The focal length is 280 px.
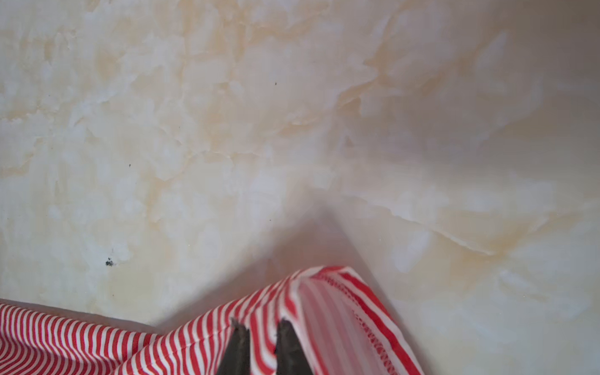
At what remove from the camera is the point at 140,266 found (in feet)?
0.677

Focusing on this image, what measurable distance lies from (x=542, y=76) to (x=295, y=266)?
147 millimetres

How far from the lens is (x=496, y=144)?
0.146 m

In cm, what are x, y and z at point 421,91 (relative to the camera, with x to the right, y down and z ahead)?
(6.0, -4.5, 15.2)

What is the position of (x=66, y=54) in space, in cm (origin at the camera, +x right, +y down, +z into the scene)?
(-20.1, -10.7, 21.8)

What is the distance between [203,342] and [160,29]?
205 millimetres

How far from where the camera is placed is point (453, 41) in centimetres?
14.8

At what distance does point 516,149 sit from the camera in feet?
0.473

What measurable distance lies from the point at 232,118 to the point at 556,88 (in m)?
0.161

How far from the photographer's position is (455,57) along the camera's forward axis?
148 mm

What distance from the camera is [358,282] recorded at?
16.0cm

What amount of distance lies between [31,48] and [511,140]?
0.370m

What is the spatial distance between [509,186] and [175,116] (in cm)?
19.7

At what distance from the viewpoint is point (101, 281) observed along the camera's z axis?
21.8cm

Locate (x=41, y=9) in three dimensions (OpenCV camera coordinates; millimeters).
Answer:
(-234, -150, 224)

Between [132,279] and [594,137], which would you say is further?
[132,279]

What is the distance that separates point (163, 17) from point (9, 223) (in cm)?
25.0

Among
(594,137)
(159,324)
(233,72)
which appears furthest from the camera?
(159,324)

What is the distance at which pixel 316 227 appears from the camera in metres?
0.170

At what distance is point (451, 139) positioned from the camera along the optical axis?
150mm

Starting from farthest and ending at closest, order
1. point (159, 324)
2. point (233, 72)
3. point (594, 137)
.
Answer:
point (159, 324)
point (233, 72)
point (594, 137)

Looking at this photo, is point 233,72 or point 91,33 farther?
point 91,33

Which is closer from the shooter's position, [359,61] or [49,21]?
[359,61]
